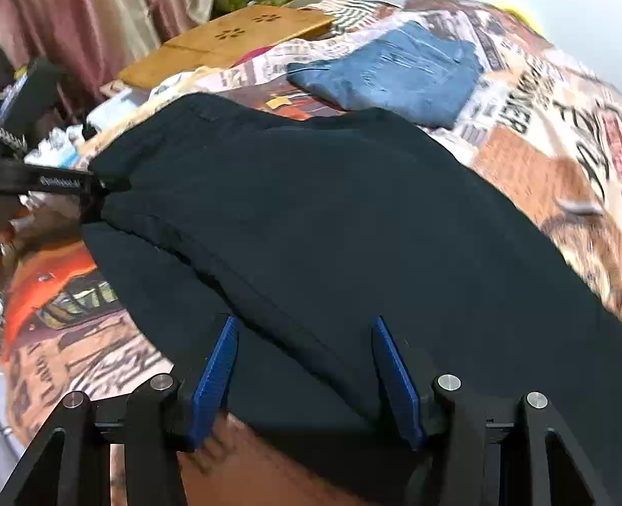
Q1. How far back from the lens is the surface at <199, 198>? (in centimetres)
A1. I'd estimate 18.2 centimetres.

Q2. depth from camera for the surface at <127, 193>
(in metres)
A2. Estimated at 0.203 metres.

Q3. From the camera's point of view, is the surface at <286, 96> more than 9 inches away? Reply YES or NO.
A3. YES

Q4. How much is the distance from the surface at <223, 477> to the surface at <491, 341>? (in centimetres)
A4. roughly 12.9 centimetres

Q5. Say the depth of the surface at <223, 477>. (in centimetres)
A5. It's roughly 8.7 centimetres from the lens.

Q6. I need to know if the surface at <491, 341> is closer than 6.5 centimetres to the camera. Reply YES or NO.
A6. NO

